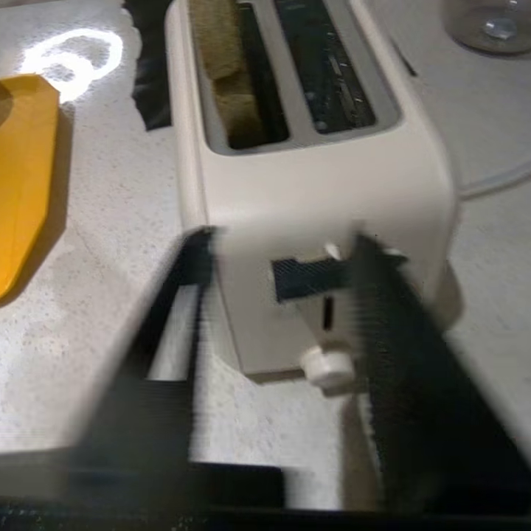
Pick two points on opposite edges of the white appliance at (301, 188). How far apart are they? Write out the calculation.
Real size: about 11.9 cm
Edge pixels: (181, 200), (452, 174)
Size in the image = sqrt((452 - 181)^2 + (200 - 174)^2) = 272 px
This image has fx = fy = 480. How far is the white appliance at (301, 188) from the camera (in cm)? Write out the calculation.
Depth = focal length * real size / size in the image = 480 * 11.9 / 272 = 21.0 cm
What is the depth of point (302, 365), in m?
0.290
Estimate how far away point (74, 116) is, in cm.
51.1
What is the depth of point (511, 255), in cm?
36.6
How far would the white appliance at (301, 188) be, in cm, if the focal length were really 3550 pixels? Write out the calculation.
Depth = focal length * real size / size in the image = 3550 * 11.9 / 272 = 155.3 cm
